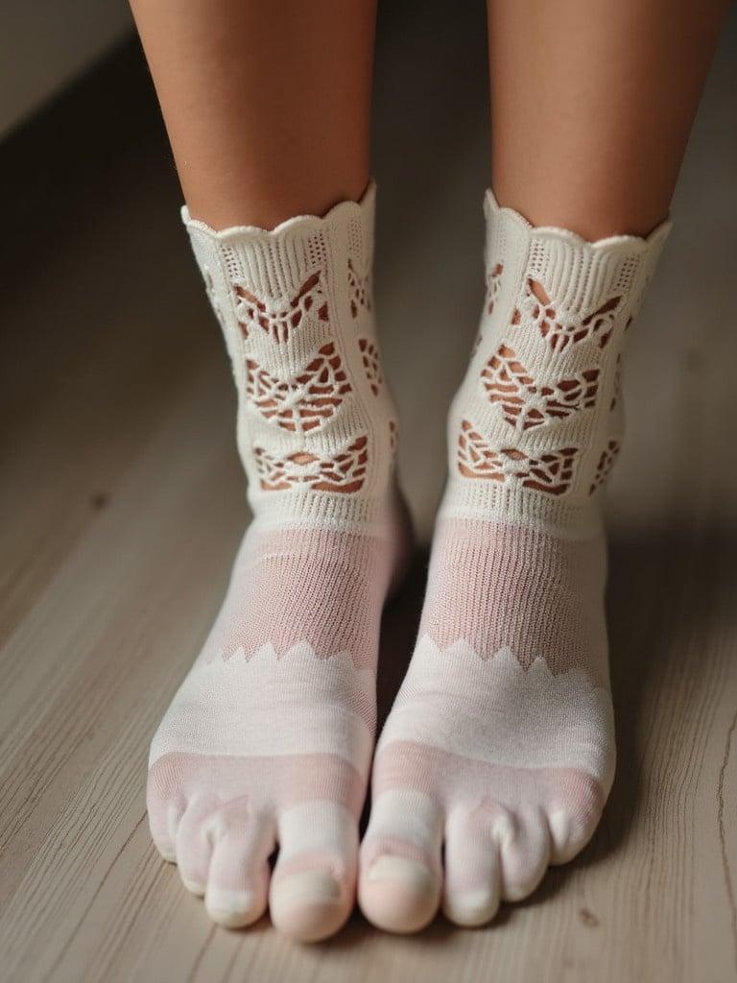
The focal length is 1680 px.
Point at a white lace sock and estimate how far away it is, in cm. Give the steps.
Location: (289, 587)
Endpoints: (248, 923), (319, 221)
Span in the image = √((319 − 248)² + (923 − 221)²) = 706 px
Real span ≈ 30.0 cm
Distance = focal length × real span ÷ span in the image = 1680 × 30.0 ÷ 706 = 71.4 cm
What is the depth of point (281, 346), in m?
0.718
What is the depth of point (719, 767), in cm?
70.7
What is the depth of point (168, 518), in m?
0.880
